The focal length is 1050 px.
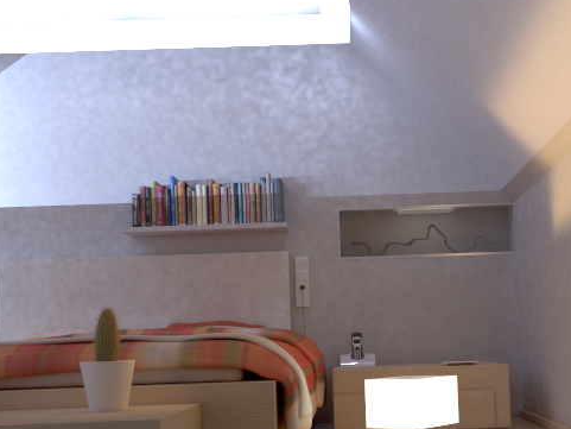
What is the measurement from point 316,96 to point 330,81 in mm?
123

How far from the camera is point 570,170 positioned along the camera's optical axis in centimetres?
445

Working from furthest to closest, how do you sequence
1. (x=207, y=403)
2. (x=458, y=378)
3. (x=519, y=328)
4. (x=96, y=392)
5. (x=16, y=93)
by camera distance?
(x=16, y=93)
(x=519, y=328)
(x=458, y=378)
(x=207, y=403)
(x=96, y=392)

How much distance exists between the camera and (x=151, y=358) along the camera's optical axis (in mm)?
3136

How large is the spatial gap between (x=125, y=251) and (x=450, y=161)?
195cm

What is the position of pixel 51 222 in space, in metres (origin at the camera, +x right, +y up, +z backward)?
(-1.34, -0.05, -6.21)

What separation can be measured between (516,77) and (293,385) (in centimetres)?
181

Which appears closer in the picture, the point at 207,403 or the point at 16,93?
the point at 207,403

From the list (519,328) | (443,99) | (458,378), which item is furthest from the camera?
(519,328)

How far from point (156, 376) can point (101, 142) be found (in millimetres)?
3281

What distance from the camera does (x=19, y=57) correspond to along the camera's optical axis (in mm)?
6341

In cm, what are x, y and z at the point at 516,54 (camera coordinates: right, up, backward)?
(89, 61, -403)

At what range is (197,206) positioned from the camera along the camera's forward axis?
597cm

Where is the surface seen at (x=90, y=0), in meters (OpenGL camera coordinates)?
(-1.06, 1.16, -5.98)

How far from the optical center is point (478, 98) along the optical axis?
4926 mm

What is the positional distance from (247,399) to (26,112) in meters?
3.73

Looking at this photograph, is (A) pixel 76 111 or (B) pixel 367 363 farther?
(A) pixel 76 111

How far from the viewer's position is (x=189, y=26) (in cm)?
630

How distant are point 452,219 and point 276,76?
53.5 inches

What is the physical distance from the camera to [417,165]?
6.11m

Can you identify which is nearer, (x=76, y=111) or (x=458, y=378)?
(x=458, y=378)

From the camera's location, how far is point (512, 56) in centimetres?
409

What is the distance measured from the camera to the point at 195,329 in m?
5.02
